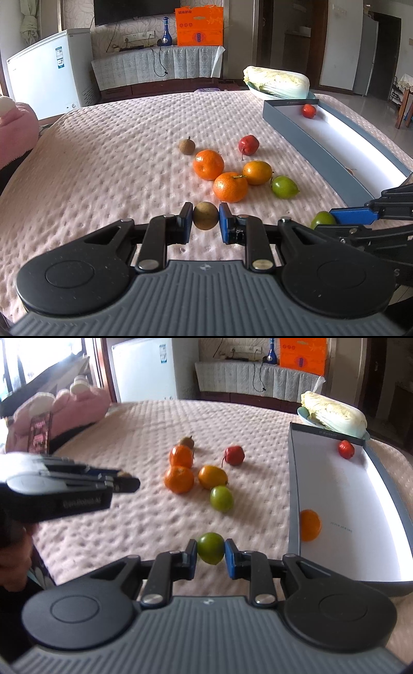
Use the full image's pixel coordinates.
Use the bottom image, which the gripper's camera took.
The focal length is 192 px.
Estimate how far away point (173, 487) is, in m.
0.246
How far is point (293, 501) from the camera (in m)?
0.197
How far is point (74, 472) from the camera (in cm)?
17.2
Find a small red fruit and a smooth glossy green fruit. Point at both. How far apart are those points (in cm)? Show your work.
Small red fruit: pixel (346, 448), depth ≈ 28.9 cm
Smooth glossy green fruit: pixel (210, 548), depth ≈ 14.2 cm
Difference in the image plane ≈ 29.1 cm
Depth difference = 28.9 − 14.2 = 14.7 cm
Straight-line distance = √(difference in the image plane² + depth difference²) = √(29.1² + 14.7²) = 32.6 cm
